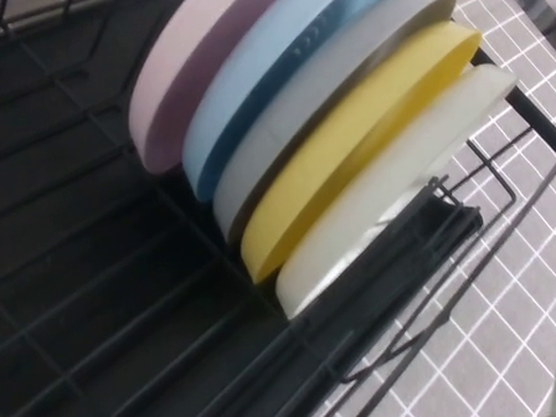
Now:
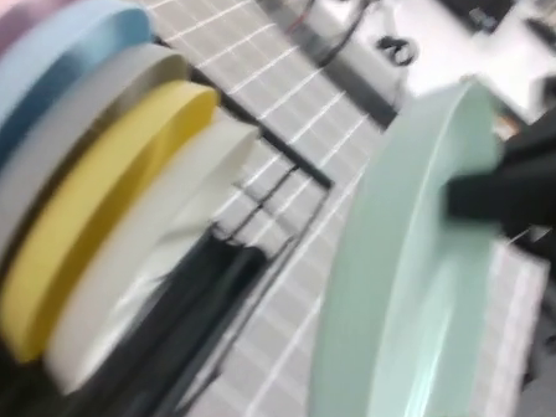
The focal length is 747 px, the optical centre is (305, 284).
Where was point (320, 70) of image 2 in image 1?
[544, 38]
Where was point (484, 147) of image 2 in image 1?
out of view
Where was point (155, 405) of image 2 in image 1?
[360, 345]
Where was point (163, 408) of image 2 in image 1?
[366, 350]
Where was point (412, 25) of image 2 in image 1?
out of view
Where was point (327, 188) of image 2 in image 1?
out of view
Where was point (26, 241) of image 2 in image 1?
[289, 165]
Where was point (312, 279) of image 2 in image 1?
[515, 251]
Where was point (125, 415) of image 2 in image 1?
[333, 349]
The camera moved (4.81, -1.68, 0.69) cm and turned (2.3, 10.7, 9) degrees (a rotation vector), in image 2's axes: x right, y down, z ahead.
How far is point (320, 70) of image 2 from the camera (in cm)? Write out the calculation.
In image 1: (544, 38)
Lens distortion: small
Corrected for the turn = (544, 38) rotated by (-2.3, -10.7, -9) degrees = (359, 57)
Disparity in x = 359 - 320 = 39 px
Pixels from centre = 359 - 305 = 54 px
Depth = (focal length × move right - pixels from centre × move ahead) / disparity = (747 × 4.81 - 54 × 0.69) / 39 = (3593.07 - 37.26) / 39 = 3555.81 / 39 = 91.2 cm
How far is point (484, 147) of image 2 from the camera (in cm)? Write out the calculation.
In image 1: out of view, so can't triangulate
Estimated depth ≈ 30.7 cm
